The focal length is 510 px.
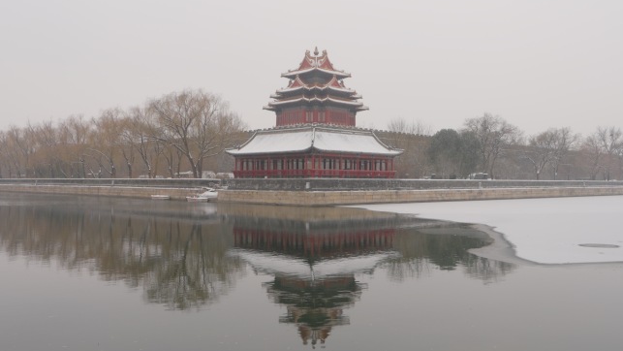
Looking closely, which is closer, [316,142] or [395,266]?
[395,266]

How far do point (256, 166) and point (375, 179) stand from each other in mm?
14017

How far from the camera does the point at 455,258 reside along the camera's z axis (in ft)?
59.4

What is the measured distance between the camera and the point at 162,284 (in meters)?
13.9

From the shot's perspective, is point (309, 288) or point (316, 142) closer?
point (309, 288)

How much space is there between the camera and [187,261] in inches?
677

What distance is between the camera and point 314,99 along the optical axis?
182 feet

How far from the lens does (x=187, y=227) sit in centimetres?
2724

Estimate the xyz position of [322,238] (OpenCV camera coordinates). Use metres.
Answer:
(0.48, 2.83, 23.30)

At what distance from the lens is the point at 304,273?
15400mm

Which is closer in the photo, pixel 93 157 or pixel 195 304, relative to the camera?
pixel 195 304

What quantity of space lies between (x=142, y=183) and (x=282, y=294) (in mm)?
52248

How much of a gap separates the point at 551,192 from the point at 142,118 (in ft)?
177

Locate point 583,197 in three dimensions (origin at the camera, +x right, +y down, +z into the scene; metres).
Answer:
(35.97, 2.88, 67.67)

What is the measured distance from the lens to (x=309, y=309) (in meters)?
11.5

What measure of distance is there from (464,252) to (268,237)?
8.89 meters

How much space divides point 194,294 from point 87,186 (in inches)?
2441

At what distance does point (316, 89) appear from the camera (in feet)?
182

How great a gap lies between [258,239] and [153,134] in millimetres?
45070

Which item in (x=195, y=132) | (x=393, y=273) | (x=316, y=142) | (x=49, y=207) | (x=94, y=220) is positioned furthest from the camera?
(x=195, y=132)

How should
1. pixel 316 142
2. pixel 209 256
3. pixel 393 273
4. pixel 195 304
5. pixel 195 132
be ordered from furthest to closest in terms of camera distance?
pixel 195 132 → pixel 316 142 → pixel 209 256 → pixel 393 273 → pixel 195 304

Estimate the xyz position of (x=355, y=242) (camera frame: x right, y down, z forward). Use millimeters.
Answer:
(1854, 2862, 21836)

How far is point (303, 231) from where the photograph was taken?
25950 millimetres
